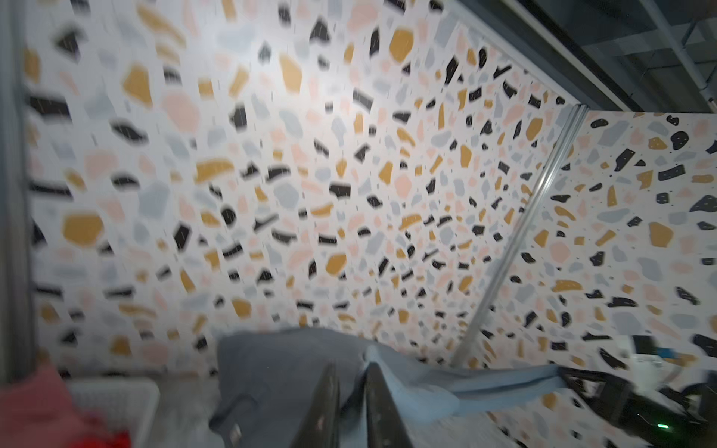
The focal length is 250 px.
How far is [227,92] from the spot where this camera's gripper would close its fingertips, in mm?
524

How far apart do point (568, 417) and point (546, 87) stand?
34.38 inches

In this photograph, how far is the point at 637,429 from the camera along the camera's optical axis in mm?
362

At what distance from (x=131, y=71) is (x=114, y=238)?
10.85 inches

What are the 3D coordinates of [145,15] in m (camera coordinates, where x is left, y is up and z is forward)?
(0.321, 0.315, 0.388)

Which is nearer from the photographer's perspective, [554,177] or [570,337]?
[570,337]

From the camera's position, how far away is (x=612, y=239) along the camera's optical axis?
0.69m

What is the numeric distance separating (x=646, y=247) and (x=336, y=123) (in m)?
0.83

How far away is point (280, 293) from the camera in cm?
64.5

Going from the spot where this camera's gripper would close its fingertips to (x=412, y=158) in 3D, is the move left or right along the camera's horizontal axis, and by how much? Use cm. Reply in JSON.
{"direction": "right", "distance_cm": 15.3}

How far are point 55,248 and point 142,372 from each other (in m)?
0.31

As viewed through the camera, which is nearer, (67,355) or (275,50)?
(275,50)

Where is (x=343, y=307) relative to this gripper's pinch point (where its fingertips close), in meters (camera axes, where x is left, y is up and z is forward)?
(0.032, -0.148, 0.642)

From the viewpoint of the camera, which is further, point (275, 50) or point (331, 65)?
point (331, 65)

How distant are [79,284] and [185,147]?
1.034ft

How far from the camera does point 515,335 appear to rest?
2.810 feet

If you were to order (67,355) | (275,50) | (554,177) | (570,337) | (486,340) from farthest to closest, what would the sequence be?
(486,340)
(554,177)
(570,337)
(67,355)
(275,50)

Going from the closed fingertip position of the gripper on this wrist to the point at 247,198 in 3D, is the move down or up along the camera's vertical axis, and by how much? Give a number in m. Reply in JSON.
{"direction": "up", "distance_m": 0.121}

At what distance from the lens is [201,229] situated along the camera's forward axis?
0.52 metres

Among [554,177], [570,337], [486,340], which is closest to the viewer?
[570,337]

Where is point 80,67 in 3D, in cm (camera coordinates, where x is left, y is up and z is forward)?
(41.4, 23.6, 38.1)

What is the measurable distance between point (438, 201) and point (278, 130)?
470 millimetres

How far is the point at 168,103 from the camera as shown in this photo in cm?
43.5

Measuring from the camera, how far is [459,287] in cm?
88.9

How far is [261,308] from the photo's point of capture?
64.0 cm

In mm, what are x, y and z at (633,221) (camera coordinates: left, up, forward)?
(-737, 33, 666)

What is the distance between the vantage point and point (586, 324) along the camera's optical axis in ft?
2.33
